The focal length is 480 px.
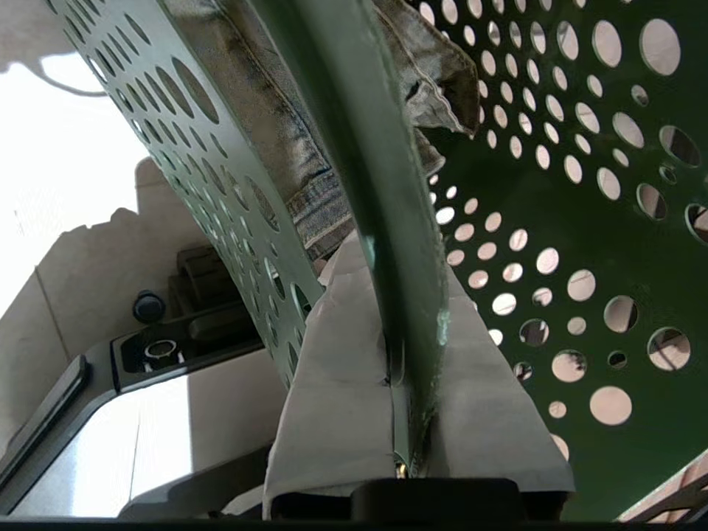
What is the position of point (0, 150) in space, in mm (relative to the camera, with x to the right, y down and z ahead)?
(-287, -93, 388)

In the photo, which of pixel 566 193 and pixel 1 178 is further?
pixel 1 178

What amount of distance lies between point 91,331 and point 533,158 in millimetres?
436

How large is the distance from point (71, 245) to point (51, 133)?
10.1 centimetres

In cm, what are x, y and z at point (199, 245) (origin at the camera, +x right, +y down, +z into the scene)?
(-15.8, -2.1, 49.5)

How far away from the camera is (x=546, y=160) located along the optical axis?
0.838ft

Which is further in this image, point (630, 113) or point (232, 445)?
point (232, 445)

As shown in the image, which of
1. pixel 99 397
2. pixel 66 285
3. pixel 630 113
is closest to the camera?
pixel 630 113

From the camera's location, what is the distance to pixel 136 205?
1.481 ft

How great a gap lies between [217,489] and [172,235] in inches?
9.42

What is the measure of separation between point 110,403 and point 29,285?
0.199 m

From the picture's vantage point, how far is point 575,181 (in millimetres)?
242

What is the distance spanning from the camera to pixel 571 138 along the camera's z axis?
0.238 metres

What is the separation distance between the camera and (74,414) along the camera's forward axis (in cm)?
31.7

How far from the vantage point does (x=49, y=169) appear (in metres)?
0.409

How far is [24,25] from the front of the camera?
35.9cm

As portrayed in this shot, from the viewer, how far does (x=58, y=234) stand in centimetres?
43.4

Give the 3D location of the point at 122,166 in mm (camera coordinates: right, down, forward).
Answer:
(-208, -89, 433)

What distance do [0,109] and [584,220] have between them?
16.78 inches

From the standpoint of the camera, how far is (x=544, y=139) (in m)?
0.254

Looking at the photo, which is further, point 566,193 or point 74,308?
point 74,308

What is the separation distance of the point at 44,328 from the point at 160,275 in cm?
11.7

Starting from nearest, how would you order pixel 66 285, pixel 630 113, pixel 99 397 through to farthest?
pixel 630 113, pixel 99 397, pixel 66 285
